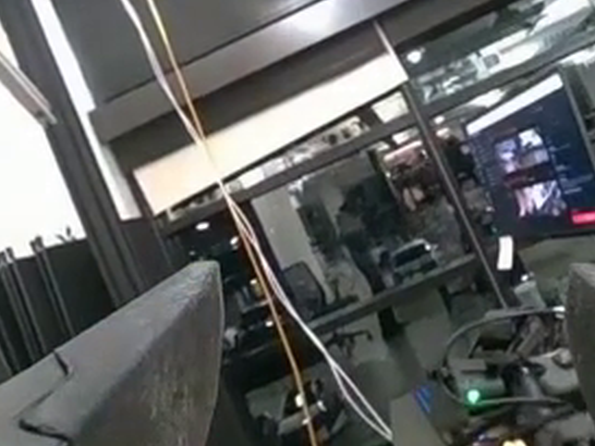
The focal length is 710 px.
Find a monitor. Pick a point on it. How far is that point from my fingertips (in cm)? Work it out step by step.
Where the fingertips would meet: at (406, 286), depth ≈ 10.9 cm
Monitor: at (530, 146), depth ≈ 145.1 cm
Forward = object depth − fingertip depth = 145.1 − 10.9 = 134.2 cm
Right of the fingertips ≈ 38.5 cm
Down from the fingertips ≈ -6.0 cm
Straight-line distance = √(forward² + right² + down²) = √(134.2² + 38.5² + (-6.0)²) = 139.7 cm
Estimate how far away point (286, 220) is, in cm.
369.8
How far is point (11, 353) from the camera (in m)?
2.602
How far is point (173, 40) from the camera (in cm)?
361.5
